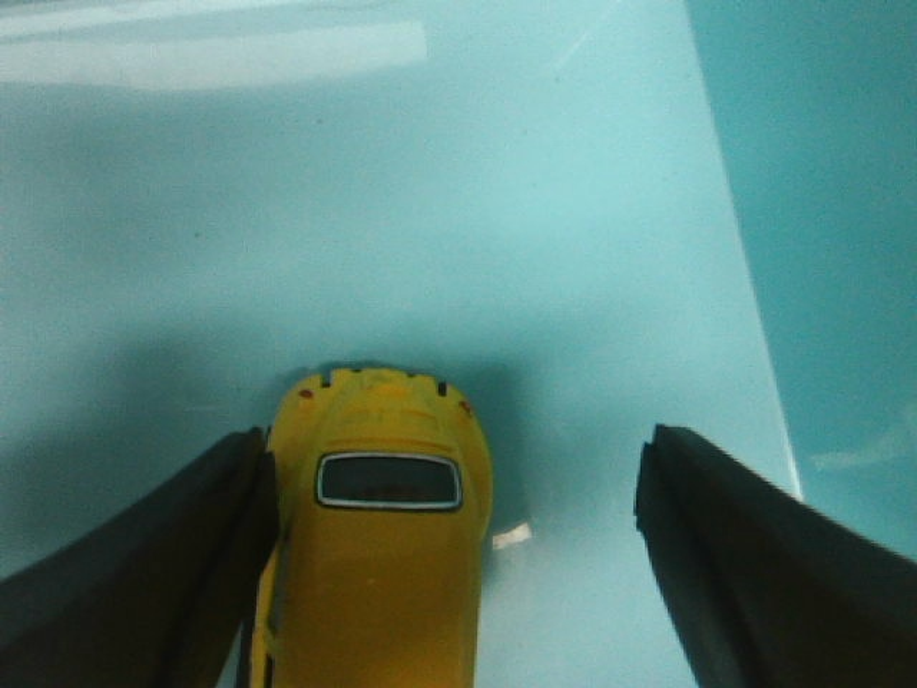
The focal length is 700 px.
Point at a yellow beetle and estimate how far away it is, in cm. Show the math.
Pixel: (370, 586)
Edge pixels: (281, 524), (480, 541)
Size in pixels = sqrt((480 - 281)^2 + (541 - 524)^2) = 200 px
Physical size ≈ 3.6 cm
Depth = focal length * physical size / size in pixels = 700 * 3.6 / 200 = 12.6 cm
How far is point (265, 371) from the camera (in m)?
0.159
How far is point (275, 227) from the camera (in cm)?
16.2
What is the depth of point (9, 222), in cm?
14.9
